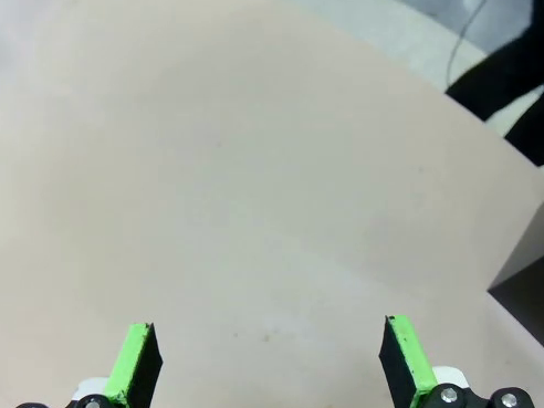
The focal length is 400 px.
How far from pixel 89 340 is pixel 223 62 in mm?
332

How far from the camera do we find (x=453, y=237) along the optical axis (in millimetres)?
336

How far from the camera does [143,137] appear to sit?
0.415 metres

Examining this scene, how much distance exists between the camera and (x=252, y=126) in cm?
40.3

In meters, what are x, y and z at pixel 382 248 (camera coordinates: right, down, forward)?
(0.096, 0.038, 0.340)

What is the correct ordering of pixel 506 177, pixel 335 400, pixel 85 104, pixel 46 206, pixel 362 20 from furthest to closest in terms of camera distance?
pixel 362 20, pixel 85 104, pixel 46 206, pixel 506 177, pixel 335 400

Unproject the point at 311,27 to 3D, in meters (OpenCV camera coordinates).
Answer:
(0.049, -0.213, 0.453)

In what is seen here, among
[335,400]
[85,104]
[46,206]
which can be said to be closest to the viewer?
[335,400]

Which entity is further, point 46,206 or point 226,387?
point 46,206

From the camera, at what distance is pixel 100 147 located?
0.418m

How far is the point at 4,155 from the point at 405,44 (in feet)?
5.073

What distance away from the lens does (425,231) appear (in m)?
0.341

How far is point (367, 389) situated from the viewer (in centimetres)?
29.4

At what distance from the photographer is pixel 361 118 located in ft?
1.291

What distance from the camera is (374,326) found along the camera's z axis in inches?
12.38

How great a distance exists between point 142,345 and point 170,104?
357mm

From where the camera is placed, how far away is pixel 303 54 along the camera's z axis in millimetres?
435

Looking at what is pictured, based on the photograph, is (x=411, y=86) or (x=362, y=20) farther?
(x=362, y=20)

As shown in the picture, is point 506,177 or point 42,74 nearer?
point 506,177

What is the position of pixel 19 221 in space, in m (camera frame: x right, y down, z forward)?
(-0.287, 0.017, 0.394)

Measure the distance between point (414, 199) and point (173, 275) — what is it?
0.230m

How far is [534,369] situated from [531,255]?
0.118m

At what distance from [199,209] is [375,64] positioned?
0.813ft
